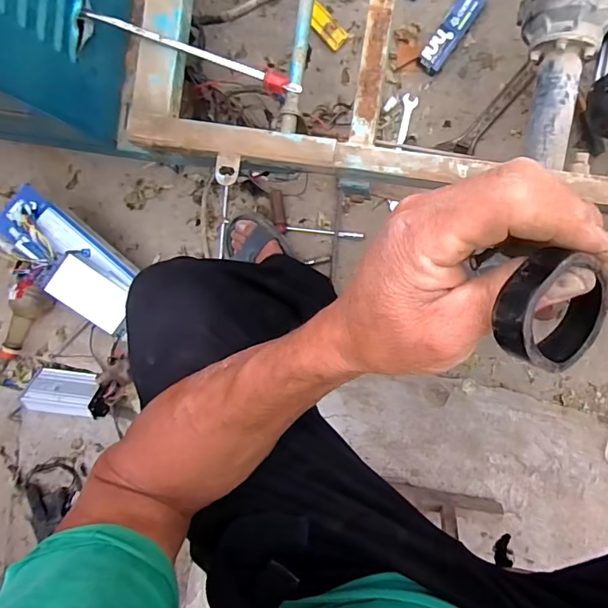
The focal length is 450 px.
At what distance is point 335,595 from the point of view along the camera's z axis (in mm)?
390

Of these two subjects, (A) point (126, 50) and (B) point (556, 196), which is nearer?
(B) point (556, 196)

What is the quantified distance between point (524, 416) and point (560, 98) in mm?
538

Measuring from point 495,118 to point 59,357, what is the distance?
3.317 feet

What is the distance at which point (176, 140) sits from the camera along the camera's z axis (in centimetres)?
58.5

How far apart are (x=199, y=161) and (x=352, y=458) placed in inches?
17.39

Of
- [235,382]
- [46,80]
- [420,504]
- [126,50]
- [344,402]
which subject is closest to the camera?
[235,382]

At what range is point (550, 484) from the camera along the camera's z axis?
778 millimetres

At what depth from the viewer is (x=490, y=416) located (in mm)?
825

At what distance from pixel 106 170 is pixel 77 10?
457mm

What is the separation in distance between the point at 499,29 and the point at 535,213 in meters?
0.866

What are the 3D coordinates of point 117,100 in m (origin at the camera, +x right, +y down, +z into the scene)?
(-0.266, -0.291, 0.683)

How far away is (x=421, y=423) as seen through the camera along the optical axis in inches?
32.89

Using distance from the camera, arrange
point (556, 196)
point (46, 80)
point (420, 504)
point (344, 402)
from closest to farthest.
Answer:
point (556, 196), point (46, 80), point (420, 504), point (344, 402)

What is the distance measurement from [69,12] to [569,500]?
40.77 inches

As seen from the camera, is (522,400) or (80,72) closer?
(80,72)

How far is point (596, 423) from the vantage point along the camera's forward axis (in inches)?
31.61

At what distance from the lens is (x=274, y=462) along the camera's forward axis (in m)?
0.392

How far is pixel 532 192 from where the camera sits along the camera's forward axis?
162 millimetres

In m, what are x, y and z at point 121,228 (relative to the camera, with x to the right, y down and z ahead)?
(-0.383, -0.158, 0.996)

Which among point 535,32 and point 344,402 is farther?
point 344,402

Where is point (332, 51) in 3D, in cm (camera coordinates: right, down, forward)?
(5.7, -48.2, 88.5)

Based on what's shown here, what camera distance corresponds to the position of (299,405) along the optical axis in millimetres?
279
